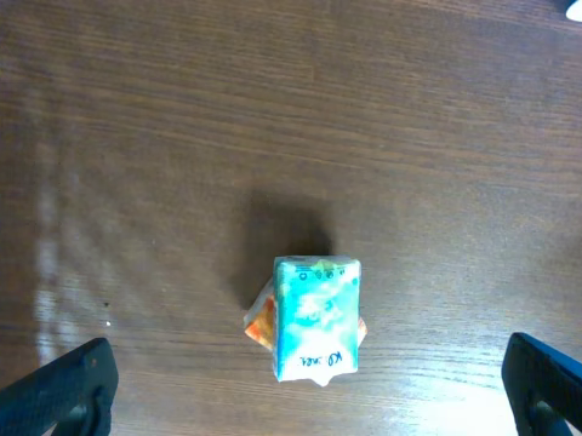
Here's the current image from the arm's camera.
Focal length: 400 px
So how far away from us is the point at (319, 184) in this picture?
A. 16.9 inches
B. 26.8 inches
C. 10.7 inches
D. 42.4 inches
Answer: C.
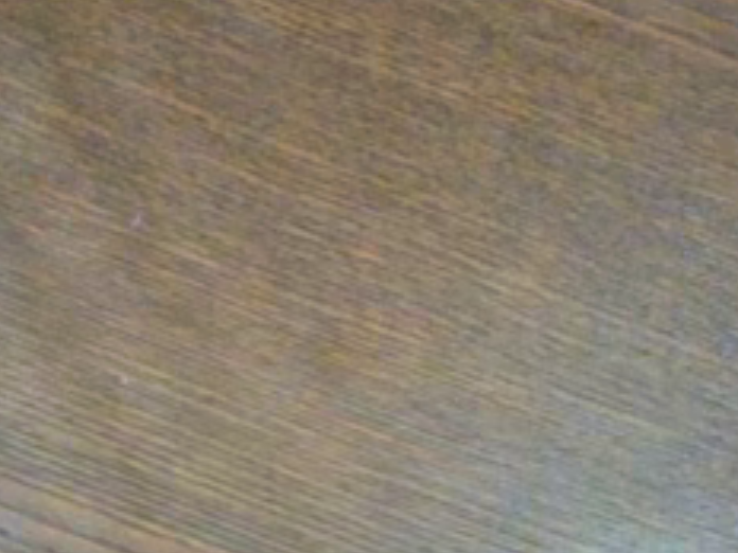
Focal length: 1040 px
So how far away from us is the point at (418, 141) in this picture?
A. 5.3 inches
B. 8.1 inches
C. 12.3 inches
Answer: B.
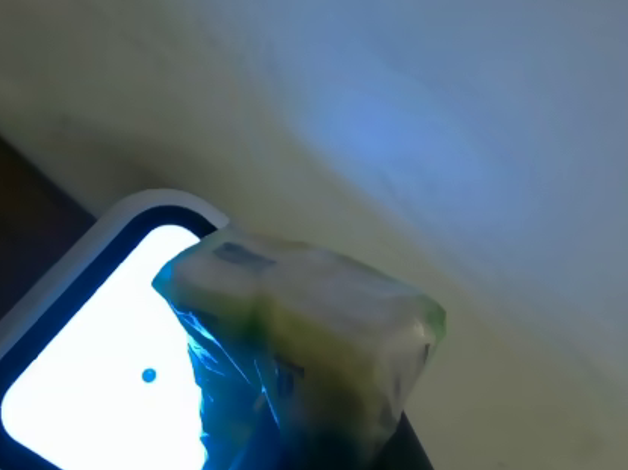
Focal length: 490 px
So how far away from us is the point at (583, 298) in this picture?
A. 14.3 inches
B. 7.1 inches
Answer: B.
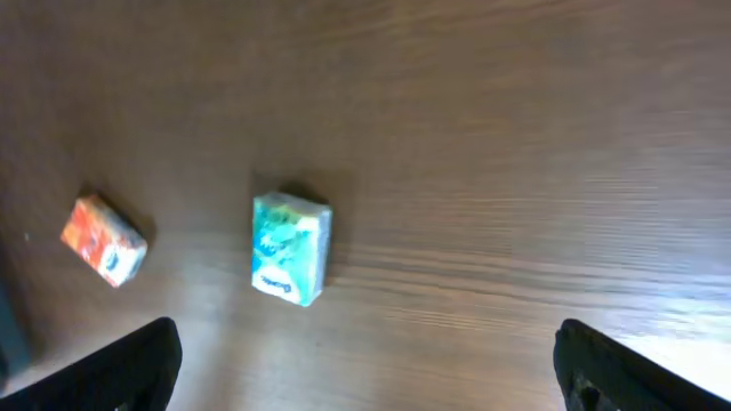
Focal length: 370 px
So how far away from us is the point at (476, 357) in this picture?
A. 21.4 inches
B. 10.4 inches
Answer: B.
